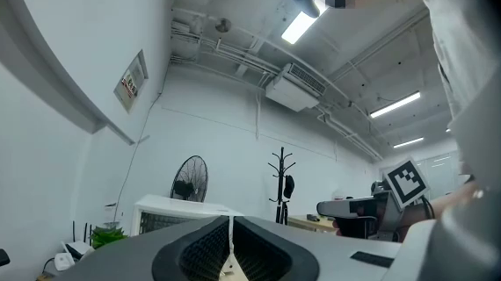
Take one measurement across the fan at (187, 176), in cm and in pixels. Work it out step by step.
Physical size ≈ 35.0 cm
Opposite edges: (176, 175), (206, 180)
Size in the image = √((206 - 176)² + (180 - 175)²) = 30 px
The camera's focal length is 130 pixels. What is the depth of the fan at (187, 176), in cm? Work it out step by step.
Depth = focal length · physical size / size in the image = 130 · 35.0 / 30 = 151.7 cm
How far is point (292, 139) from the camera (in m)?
2.57
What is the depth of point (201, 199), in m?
1.45
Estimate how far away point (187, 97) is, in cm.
205.0
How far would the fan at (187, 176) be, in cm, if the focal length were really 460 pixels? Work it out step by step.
Depth = focal length · physical size / size in the image = 460 · 35.0 / 30 = 536.7 cm
